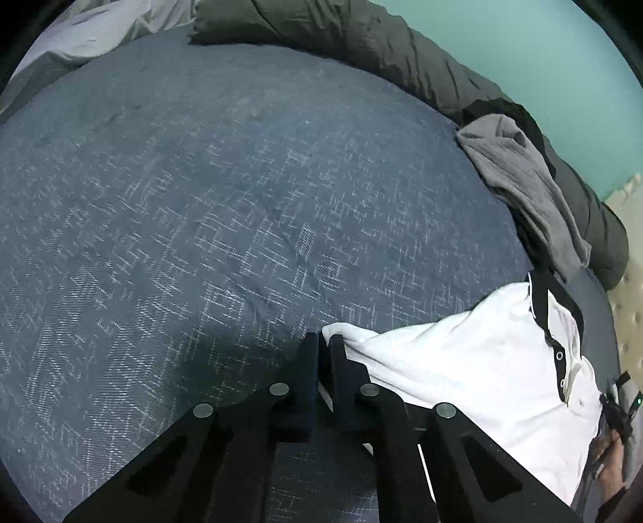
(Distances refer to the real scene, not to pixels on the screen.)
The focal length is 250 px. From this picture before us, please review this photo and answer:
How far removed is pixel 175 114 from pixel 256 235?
7.19 inches

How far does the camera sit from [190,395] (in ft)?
0.326

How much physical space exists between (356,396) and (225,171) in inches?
6.99

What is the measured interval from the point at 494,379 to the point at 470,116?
0.541 m

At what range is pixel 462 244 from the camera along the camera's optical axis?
0.754 feet

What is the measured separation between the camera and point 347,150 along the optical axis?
0.770ft

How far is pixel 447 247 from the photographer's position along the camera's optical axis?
21.7cm

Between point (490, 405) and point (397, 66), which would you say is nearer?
point (490, 405)

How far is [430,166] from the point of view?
0.930ft

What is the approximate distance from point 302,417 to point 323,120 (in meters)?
0.293

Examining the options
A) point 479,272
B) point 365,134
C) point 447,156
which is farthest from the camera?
point 447,156

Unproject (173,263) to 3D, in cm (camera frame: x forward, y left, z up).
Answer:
(12.6, 8.7, 0.6)

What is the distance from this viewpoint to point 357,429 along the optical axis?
6.0 cm

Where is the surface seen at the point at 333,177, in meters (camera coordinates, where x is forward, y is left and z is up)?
(0.207, -0.010, 0.086)

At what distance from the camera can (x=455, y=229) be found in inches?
9.32

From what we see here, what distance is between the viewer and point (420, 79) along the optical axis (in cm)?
38.9

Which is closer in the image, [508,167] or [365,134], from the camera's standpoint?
[365,134]
